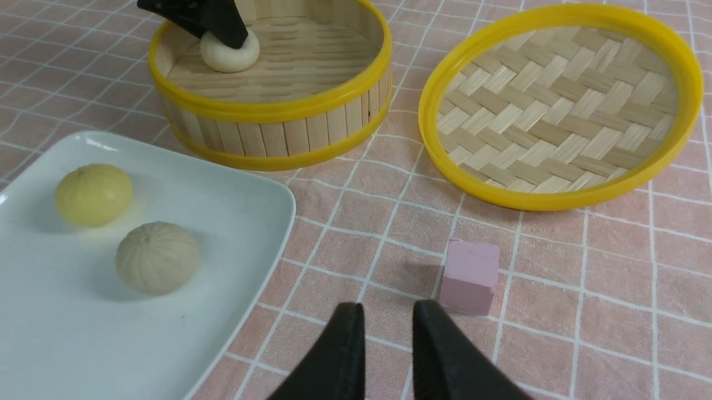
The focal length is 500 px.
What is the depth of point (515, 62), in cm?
48.6
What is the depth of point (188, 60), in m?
0.508
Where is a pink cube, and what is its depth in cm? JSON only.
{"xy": [468, 286], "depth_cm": 32.5}
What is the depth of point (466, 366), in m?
0.085
